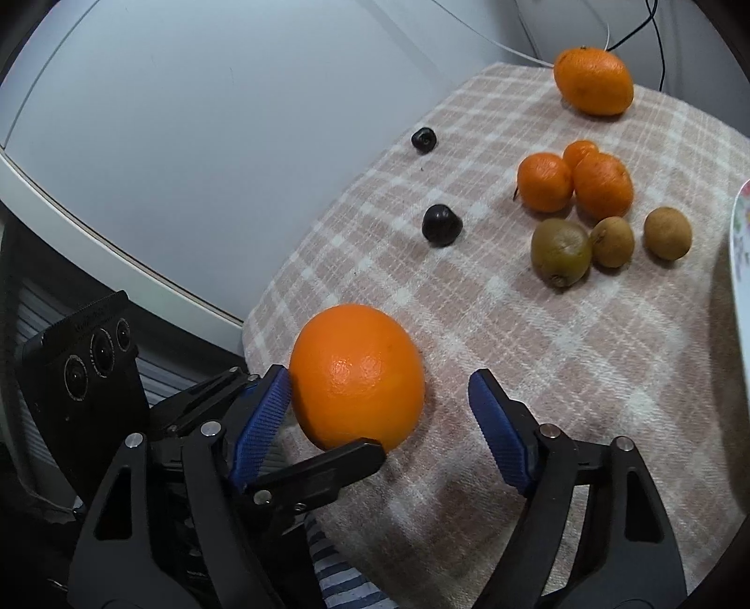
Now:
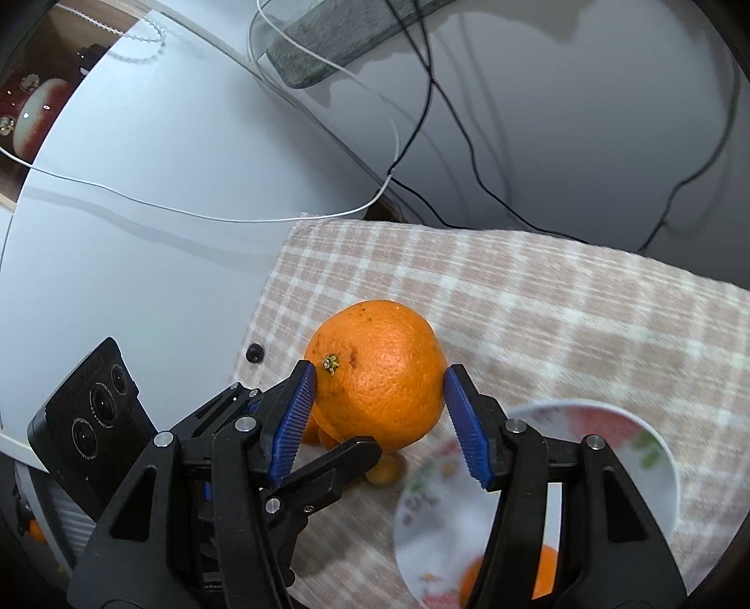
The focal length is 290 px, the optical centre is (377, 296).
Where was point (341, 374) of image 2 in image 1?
moved
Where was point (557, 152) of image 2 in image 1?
out of view
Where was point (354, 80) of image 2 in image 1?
out of view
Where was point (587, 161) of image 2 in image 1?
out of view
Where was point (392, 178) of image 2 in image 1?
hidden
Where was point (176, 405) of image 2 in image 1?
[263, 191]
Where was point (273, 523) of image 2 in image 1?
on the gripper
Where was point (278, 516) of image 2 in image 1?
on the gripper
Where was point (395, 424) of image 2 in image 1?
moved
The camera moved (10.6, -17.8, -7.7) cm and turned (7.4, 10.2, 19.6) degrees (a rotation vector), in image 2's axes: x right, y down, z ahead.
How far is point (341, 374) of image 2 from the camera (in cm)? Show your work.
In image 1: it moved, so can't triangulate
Depth by eye ≈ 11.3 cm
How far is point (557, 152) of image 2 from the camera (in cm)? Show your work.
In image 1: out of view, so can't triangulate
Depth by eye ≈ 25.3 cm
